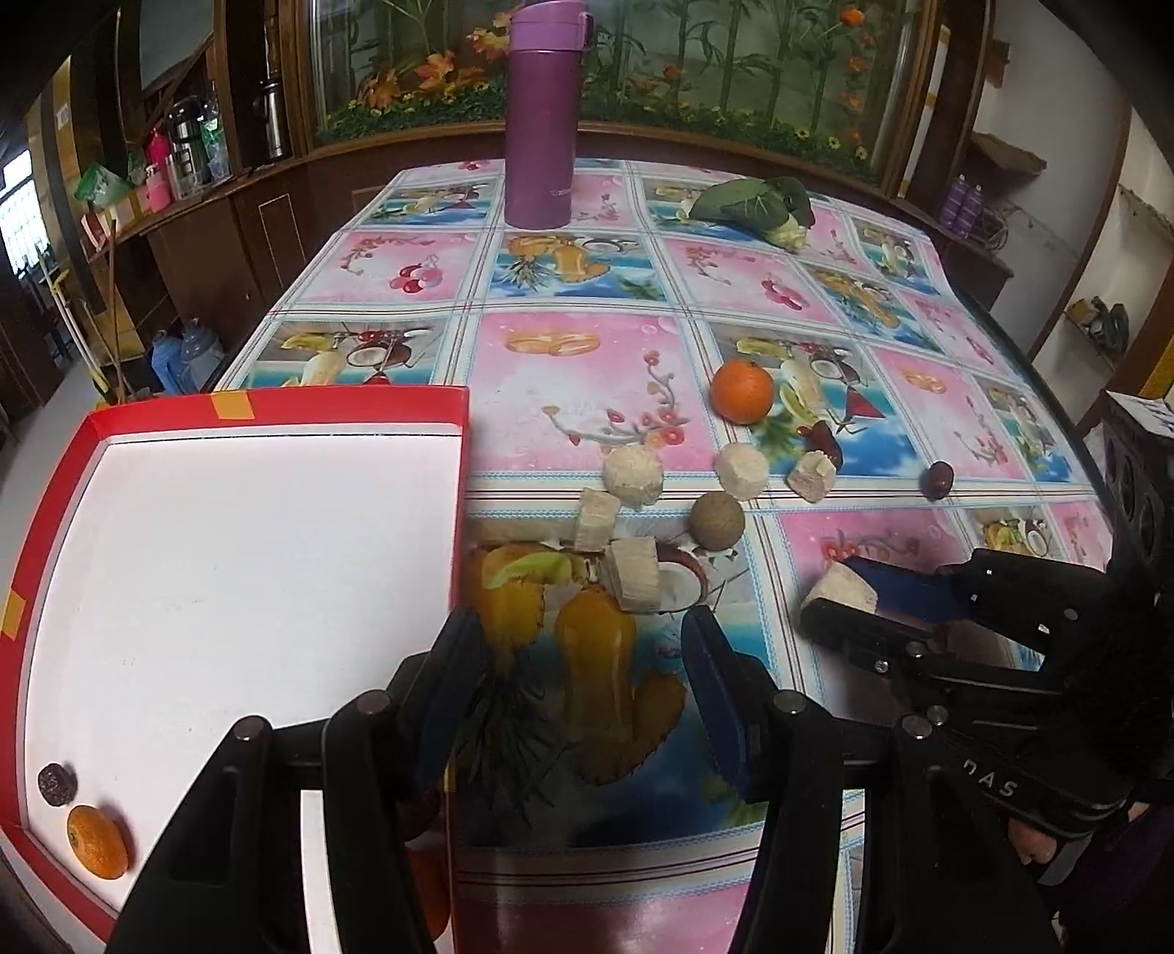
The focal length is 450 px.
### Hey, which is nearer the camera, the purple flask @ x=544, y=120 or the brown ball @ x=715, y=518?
brown ball

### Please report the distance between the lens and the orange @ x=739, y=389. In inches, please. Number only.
8.2

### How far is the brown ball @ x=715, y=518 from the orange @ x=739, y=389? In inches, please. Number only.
3.0

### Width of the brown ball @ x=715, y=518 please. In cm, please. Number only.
2.3

